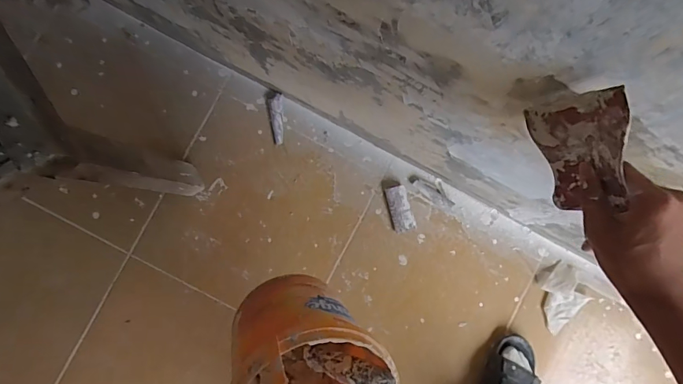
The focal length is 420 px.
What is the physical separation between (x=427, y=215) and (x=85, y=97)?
0.78 metres

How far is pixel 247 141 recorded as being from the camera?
909 millimetres

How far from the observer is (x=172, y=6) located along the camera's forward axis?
0.71 meters

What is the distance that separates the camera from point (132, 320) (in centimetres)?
86.2

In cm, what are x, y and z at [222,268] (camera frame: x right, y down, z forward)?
(-25.4, 16.2, 88.9)

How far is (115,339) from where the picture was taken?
0.86 m

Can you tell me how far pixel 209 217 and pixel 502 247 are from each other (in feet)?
2.11

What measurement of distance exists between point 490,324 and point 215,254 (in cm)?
61.3

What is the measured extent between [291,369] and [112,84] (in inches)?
29.46

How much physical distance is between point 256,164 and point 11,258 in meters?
0.52

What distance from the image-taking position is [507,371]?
2.807ft

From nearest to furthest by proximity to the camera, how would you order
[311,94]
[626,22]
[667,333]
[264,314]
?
1. [626,22]
2. [667,333]
3. [264,314]
4. [311,94]

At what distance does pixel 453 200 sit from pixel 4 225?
0.90 metres

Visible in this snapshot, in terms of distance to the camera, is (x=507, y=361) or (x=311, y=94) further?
(x=507, y=361)

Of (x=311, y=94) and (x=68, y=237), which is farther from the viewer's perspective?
(x=68, y=237)

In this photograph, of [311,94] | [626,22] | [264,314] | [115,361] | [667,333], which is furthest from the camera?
[115,361]

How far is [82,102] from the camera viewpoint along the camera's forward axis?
89.5cm

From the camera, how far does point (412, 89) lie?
0.54m

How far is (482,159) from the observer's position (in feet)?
2.13

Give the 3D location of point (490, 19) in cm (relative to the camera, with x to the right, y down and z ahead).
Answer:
(11.7, -13.5, 32.7)

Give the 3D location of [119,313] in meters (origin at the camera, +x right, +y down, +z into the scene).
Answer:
(-0.455, 0.250, 0.857)

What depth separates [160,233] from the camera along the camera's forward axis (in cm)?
88.6
